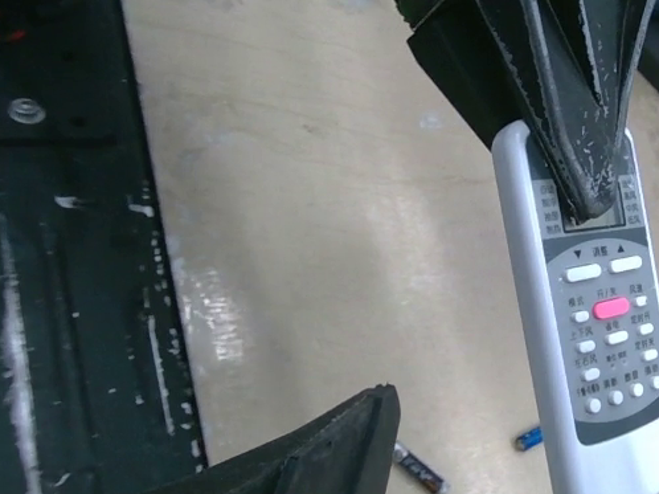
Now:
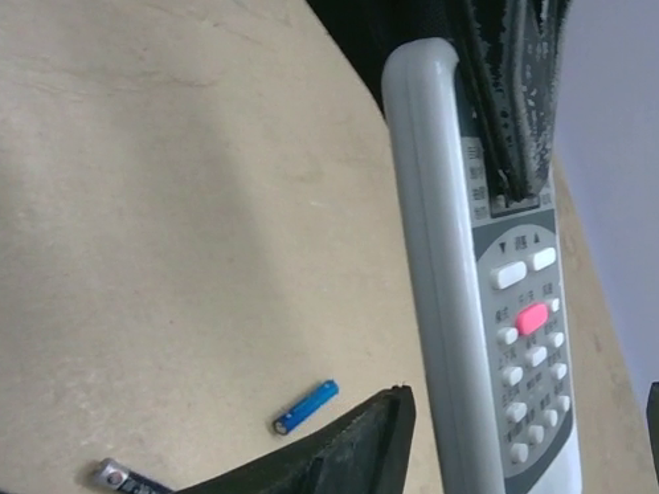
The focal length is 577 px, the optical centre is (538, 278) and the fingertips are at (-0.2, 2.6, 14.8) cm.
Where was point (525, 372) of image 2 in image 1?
[601, 346]
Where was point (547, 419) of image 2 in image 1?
[630, 388]
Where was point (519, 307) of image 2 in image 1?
[597, 298]
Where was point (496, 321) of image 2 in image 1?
[570, 305]
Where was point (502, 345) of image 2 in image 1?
[575, 322]
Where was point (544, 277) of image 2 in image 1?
[631, 279]
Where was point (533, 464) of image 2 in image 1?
[616, 420]
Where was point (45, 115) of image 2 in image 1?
[385, 211]
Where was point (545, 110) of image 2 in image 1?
[606, 154]
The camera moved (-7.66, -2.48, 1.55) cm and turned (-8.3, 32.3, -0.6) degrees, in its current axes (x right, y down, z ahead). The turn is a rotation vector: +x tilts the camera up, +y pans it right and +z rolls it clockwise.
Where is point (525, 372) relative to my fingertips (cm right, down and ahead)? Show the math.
In image 1: (601, 346)
Lens distortion: small
With the camera's turn undone = (601, 346) rotated by (8.3, -32.3, 0.6) degrees = (255, 261)
Parallax in x = 255 - 525 = -270 px
Pixels from centre = 255 - 538 = -283 px
Depth = (focal length · move right - pixels from centre · move ahead) / parallax = (577 · (-7.66) - (-283) · 1.55) / (-270) = (-4419.82 - (-438.65)) / (-270) = -3981.17 / (-270) = 14.7 cm
Right of the camera = (x - centre x) · depth / focal length = (525 - 538) · 14.7 / 577 = -0.3 cm
Down from the camera = (y - centre y) · depth / focal length = (372 - 278) · 14.7 / 577 = 2.4 cm
Offset = (right, down, depth) - fingertips = (-0.3, 2.4, 14.7) - (-0.2, 2.6, 14.8) = (-0.1, -0.2, -0.1) cm
Would the fingertips close on that exact spot? yes
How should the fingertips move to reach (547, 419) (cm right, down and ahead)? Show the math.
In image 1: (630, 388)
Lens distortion: small
With the camera's turn undone = (630, 388) rotated by (8.3, -32.3, 0.6) degrees = (290, 305)
Parallax in x = 290 - 547 = -257 px
Pixels from centre = 290 - 538 = -248 px
Depth = (focal length · move right - pixels from centre · move ahead) / parallax = (577 · (-7.66) - (-248) · 1.55) / (-257) = (-4419.82 - (-384.4)) / (-257) = -4035.42 / (-257) = 15.7 cm
Right of the camera = (x - centre x) · depth / focal length = (547 - 538) · 15.7 / 577 = 0.2 cm
Down from the camera = (y - centre y) · depth / focal length = (419 - 278) · 15.7 / 577 = 3.8 cm
Offset = (right, down, depth) - fingertips = (0.2, 3.8, 15.7) - (-0.2, 2.6, 14.8) = (0.4, 1.2, 0.9) cm
Would the fingertips close on that exact spot? maybe
